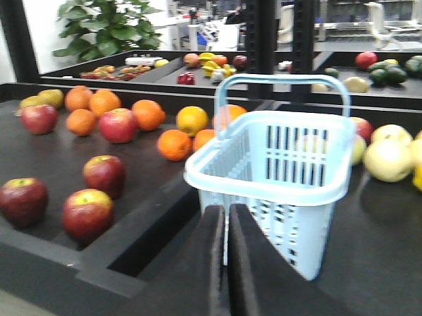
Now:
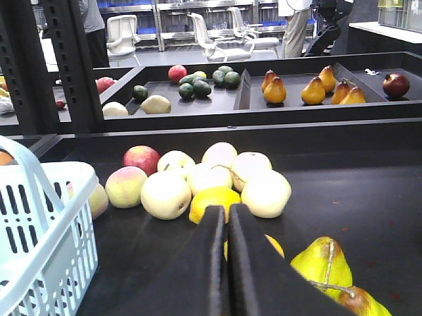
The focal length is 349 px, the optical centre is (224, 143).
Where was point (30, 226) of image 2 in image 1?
[284, 161]
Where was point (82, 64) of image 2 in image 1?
[309, 42]
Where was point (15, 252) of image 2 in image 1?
[269, 178]
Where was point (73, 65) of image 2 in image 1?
[303, 42]
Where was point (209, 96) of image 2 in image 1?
[402, 84]
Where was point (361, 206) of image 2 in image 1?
out of view
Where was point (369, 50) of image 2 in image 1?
out of view
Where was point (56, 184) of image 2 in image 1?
[313, 131]
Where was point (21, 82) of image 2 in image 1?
[258, 54]
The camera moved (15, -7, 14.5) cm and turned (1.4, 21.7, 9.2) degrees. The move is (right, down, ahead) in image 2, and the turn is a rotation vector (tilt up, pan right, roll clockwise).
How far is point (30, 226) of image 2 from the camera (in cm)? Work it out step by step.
Same point in image 1: (284, 161)
Lens distortion: small
Corrected for the turn = (284, 161) rotated by (-1.4, -21.7, -9.2) degrees = (154, 171)
Disparity in x = 154 - 30 = 124 px
Pixels from centre = 154 - 224 = -70 px
Depth = (focal length * move right - pixels from centre * move ahead) / disparity = (349 * 15 - (-70) * 14.5) / 124 = (5235 - (-1015)) / 124 = 6250 / 124 = 50.4 cm
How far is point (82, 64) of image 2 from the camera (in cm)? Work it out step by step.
Same point in image 1: (309, 42)
Lens distortion: small
Corrected for the turn = (309, 42) rotated by (-1.4, -21.7, -9.2) degrees = (159, 51)
Disparity in x = 159 - 82 = 77 px
Pixels from centre = 159 - 224 = -65 px
Depth = (focal length * move right - pixels from centre * move ahead) / disparity = (349 * 15 - (-65) * 14.5) / 77 = (5235 - (-942.5)) / 77 = 6177.5 / 77 = 80.2 cm
